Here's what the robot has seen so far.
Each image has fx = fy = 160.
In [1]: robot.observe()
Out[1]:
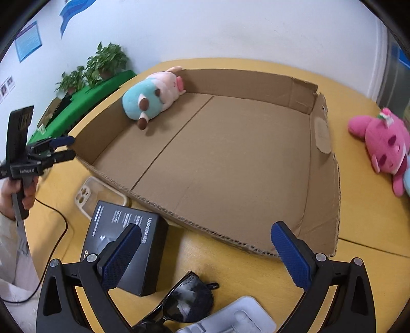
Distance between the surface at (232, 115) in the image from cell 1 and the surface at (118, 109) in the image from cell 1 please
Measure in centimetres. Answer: 27
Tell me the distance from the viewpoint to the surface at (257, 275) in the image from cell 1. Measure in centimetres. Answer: 15
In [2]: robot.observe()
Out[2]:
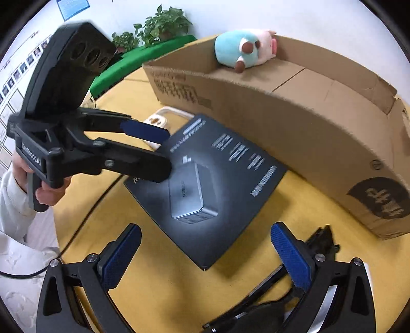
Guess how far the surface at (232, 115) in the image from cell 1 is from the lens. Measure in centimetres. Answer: 31
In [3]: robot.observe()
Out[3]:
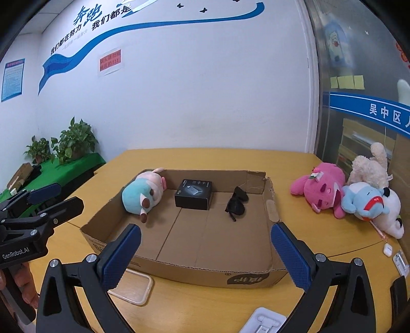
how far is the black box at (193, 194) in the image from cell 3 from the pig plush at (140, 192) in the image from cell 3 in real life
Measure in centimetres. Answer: 15
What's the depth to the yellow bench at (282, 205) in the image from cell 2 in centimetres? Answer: 14
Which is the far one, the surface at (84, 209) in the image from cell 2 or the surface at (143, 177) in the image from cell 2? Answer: surface at (84, 209) in the image from cell 2
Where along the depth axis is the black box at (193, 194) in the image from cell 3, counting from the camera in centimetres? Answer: 46
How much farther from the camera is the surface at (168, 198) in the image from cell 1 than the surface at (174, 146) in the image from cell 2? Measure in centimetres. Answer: 9
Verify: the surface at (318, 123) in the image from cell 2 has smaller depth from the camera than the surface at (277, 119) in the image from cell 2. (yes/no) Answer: Yes
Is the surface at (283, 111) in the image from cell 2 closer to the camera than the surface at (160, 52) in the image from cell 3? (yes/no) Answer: Yes
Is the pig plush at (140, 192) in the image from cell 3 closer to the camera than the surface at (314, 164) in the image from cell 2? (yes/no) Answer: No
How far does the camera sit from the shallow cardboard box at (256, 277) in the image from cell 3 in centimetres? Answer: 20
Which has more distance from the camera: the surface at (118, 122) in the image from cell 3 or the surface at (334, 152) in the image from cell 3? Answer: surface at (118, 122) in the image from cell 3
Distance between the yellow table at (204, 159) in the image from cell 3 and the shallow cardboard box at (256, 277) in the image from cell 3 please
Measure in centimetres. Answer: 66
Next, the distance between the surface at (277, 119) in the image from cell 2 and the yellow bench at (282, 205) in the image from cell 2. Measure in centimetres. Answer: 8
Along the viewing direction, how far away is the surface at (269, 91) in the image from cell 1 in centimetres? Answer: 30
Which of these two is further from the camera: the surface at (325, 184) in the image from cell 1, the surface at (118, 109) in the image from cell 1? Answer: surface at (118, 109) in the image from cell 1
